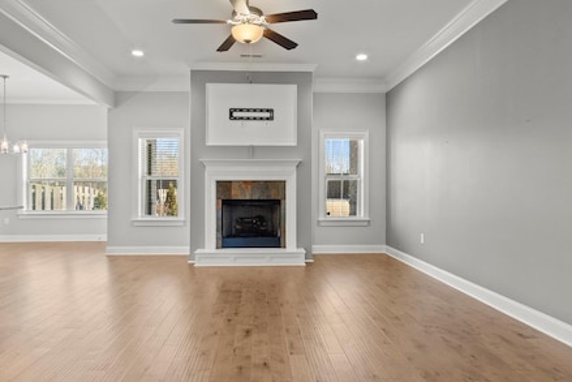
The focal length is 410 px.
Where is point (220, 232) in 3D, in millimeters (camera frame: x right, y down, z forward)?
(-1011, 639, 6303)

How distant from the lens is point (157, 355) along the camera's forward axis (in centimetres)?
272

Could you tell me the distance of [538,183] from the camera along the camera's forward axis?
3.42 meters

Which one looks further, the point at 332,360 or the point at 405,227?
the point at 405,227

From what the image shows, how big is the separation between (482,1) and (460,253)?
2.62m

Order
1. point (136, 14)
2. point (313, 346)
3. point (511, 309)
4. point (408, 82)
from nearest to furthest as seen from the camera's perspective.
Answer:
point (313, 346) < point (511, 309) < point (136, 14) < point (408, 82)

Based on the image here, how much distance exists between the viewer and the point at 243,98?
248 inches

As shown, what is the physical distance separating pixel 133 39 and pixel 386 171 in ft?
14.9

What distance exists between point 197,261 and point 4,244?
4.82m

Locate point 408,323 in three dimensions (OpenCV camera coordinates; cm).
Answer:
(101, 110, 345)

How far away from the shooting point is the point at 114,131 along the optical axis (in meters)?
7.05

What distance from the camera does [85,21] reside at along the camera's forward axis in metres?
4.55

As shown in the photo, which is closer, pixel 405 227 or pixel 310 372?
pixel 310 372

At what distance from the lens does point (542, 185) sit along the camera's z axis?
3.38 metres

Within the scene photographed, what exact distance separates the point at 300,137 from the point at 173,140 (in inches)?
93.4

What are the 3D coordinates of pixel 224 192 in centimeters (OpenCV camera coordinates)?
(-95, 2, 632)

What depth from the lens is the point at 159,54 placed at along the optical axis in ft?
19.0

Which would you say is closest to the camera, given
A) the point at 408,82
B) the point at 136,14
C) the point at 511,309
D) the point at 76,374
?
the point at 76,374

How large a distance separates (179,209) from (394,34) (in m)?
4.47

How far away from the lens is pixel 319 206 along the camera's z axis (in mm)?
7274

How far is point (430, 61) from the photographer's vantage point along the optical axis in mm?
5464

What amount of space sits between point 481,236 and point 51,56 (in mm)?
5279

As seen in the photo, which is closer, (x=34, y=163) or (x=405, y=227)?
(x=405, y=227)
